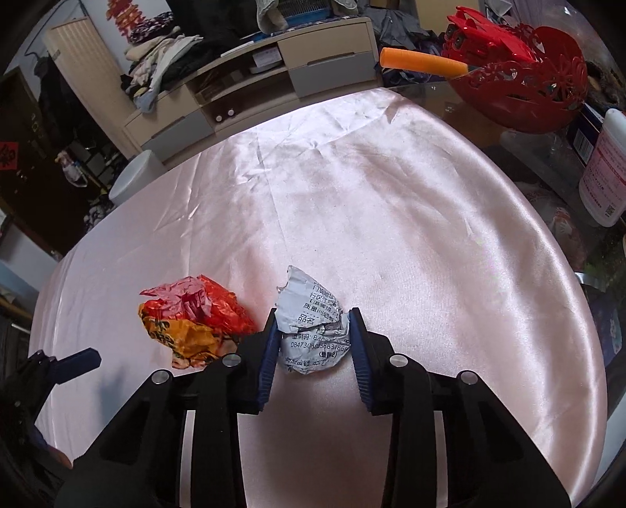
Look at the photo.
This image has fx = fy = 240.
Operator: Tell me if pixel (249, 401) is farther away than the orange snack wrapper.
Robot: No.
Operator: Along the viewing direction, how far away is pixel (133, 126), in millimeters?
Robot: 963 mm.
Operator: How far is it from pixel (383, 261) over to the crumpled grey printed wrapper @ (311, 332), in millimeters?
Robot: 65 mm.
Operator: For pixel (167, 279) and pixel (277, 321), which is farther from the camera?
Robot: Pixel (167, 279).
